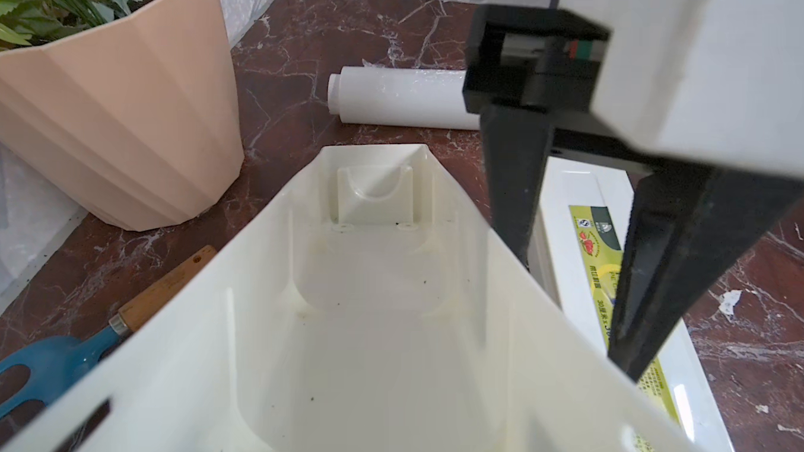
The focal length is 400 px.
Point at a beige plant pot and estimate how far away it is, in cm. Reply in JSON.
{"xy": [114, 104], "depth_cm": 25.3}
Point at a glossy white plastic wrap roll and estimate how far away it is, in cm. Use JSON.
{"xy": [391, 97], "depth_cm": 40.4}
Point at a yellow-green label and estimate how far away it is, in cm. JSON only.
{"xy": [600, 250], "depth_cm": 30.0}
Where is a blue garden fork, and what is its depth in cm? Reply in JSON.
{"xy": [59, 359], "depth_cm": 28.2}
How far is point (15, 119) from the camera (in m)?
0.245
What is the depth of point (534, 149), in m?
0.120
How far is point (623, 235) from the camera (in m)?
0.306
